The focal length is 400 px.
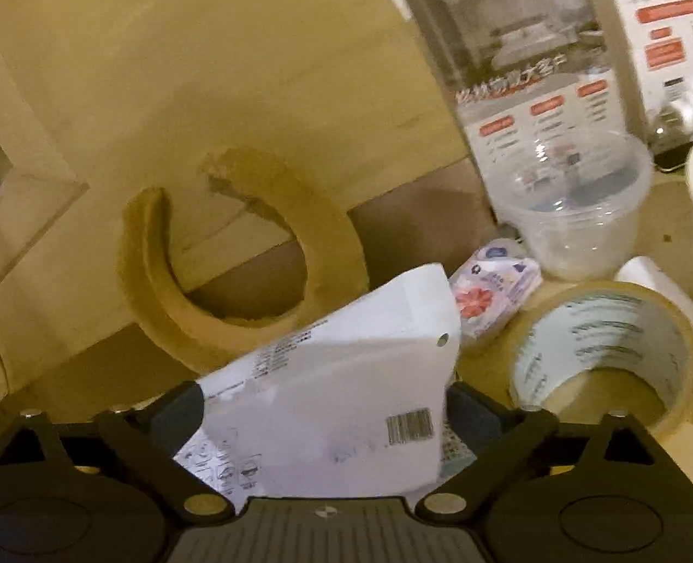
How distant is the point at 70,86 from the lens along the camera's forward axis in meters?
0.220

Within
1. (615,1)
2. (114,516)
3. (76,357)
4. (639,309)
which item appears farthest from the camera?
(76,357)

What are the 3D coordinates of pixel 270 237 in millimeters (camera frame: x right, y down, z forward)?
(-55, -33, 296)

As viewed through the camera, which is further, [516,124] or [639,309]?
[516,124]

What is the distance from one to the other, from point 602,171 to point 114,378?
0.508 metres

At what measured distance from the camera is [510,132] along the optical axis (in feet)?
0.951

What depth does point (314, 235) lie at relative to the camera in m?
0.253

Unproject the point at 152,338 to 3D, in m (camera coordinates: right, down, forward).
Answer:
(-0.155, 0.046, 0.300)

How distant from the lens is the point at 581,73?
0.259 meters

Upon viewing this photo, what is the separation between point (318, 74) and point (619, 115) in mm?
257

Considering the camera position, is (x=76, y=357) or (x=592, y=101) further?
(x=76, y=357)

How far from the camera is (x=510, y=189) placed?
27.6cm

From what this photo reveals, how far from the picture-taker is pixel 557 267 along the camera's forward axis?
0.831 ft

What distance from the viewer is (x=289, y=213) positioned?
24.9 centimetres

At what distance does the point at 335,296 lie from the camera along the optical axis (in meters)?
0.271

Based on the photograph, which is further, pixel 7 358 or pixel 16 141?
pixel 7 358

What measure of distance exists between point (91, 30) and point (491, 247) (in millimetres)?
326

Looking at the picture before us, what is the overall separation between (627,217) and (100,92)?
1.170ft

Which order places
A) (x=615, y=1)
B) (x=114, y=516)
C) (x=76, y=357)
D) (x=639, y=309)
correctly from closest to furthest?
(x=114, y=516), (x=639, y=309), (x=615, y=1), (x=76, y=357)

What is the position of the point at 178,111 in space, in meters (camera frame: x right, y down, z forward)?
(-0.111, -0.114, 0.240)

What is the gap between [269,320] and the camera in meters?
0.329

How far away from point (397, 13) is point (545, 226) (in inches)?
6.23
